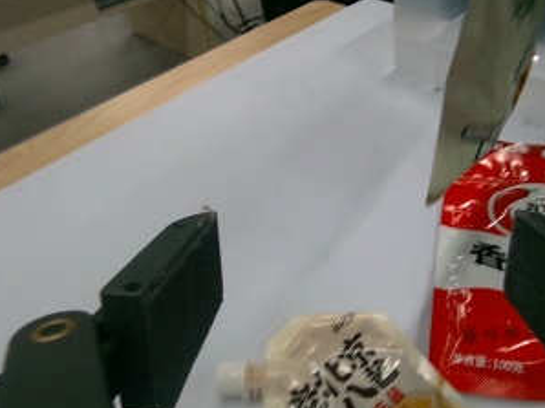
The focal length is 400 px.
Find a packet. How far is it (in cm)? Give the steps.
Position in the image: (344, 377)
Edges: (218, 372), (436, 372)
Span in pixels = 436 - 218 = 218 px
Real span: about 11.7 cm
Distance from the camera = focal length * real span / span in pixels = 400 * 11.7 / 218 = 21.5 cm
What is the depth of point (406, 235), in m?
0.297
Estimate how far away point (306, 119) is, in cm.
39.6
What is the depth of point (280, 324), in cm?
25.1
